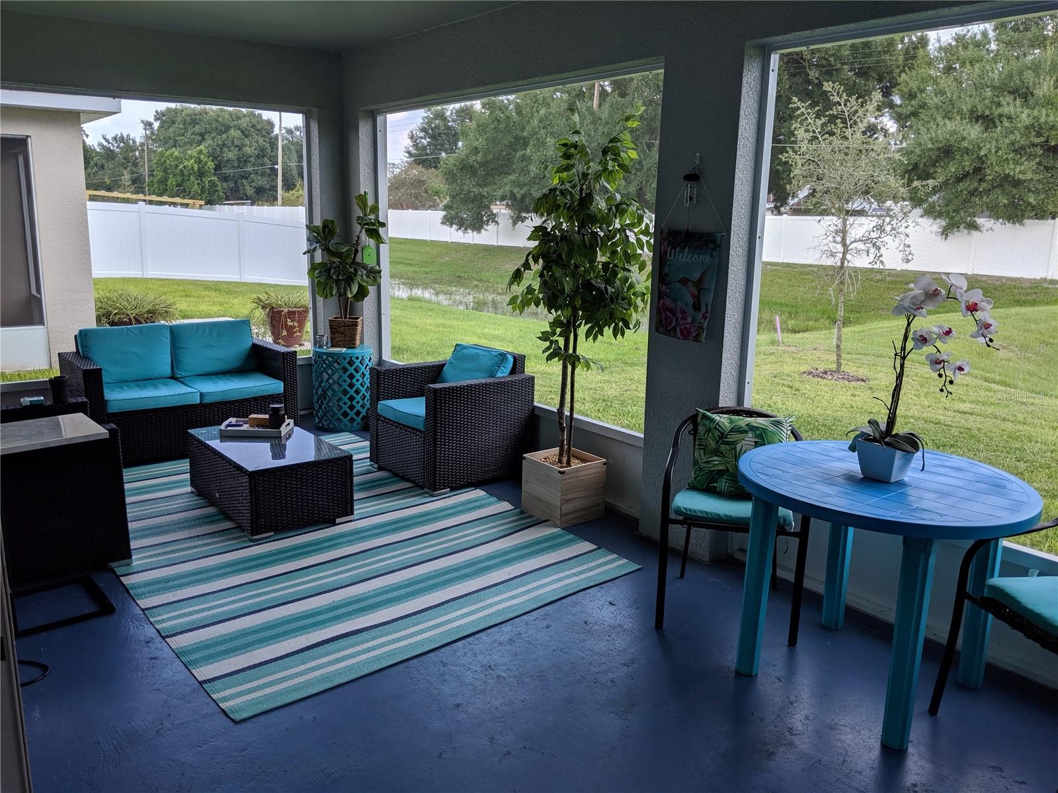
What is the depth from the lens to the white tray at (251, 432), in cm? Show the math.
Edge pixels: (219, 427), (293, 427)
Actual span parallel to the image plane ≈ 39.9 cm
Span in pixels = 293 - 219 = 74 px
Focal length ≈ 830 px
Depth = focal length × actual span / span in pixels = 830 × 39.9 / 74 = 447.5 cm
